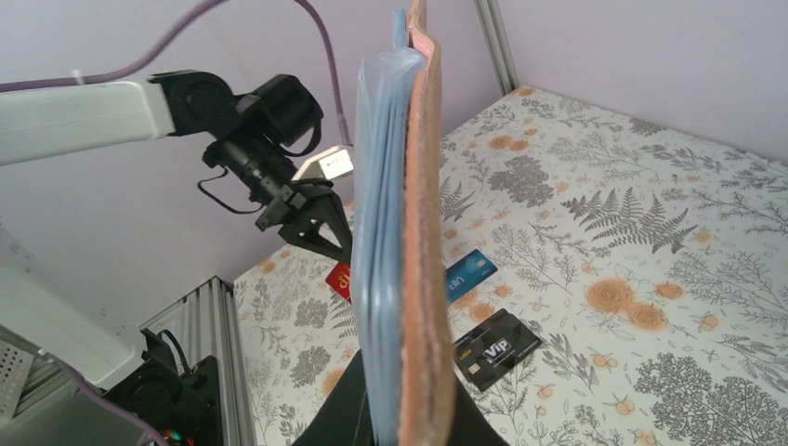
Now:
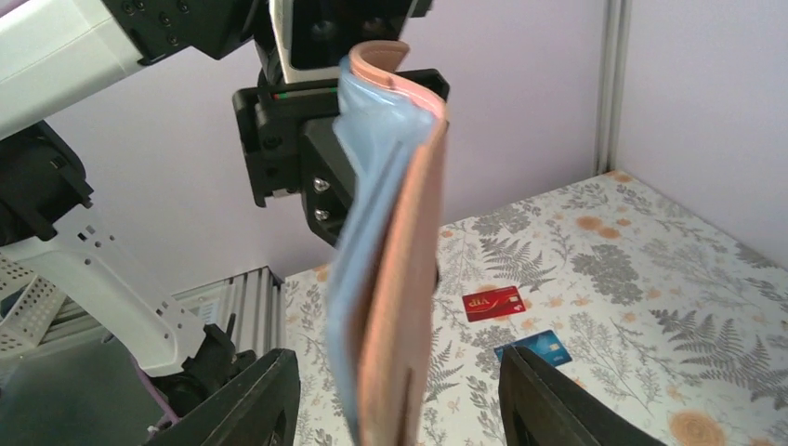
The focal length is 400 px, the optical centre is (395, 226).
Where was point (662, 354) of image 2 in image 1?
[575, 238]
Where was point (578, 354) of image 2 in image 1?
[502, 262]
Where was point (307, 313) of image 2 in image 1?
[257, 306]
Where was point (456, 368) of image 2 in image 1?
hidden
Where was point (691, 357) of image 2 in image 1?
[600, 232]
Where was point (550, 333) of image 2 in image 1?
[476, 252]
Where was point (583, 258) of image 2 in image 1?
[498, 176]
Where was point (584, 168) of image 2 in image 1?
[490, 93]
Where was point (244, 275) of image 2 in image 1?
[196, 291]
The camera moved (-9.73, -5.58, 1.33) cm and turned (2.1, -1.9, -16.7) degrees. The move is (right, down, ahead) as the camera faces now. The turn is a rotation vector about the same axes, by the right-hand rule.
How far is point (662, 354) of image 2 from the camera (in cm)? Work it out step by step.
Same point in image 1: (575, 238)
Lens distortion: small
Corrected for the turn = (575, 238) rotated by (-2.1, 1.9, 16.7) degrees = (578, 307)
Parallax in x = 578 - 662 = -84 px
Pixels from centre = 578 - 395 = 183 px
Depth = (focal length * move right - pixels from centre * move ahead) / parallax = (400 * (-9.73) - 183 * 1.33) / (-84) = (-3892 - 243.39) / (-84) = -4135.39 / (-84) = 49.2 cm
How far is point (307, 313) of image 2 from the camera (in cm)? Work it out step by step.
Same point in image 1: (257, 306)
Lens distortion: small
Corrected for the turn = (257, 306) rotated by (-2.1, 1.9, 16.7) degrees = (252, 279)
Parallax in x = 252 - 307 = -55 px
Pixels from centre = 252 - 395 = -143 px
Depth = (focal length * move right - pixels from centre * move ahead) / parallax = (400 * (-9.73) - (-143) * 1.33) / (-55) = (-3892 - (-190.19)) / (-55) = -3701.81 / (-55) = 67.3 cm
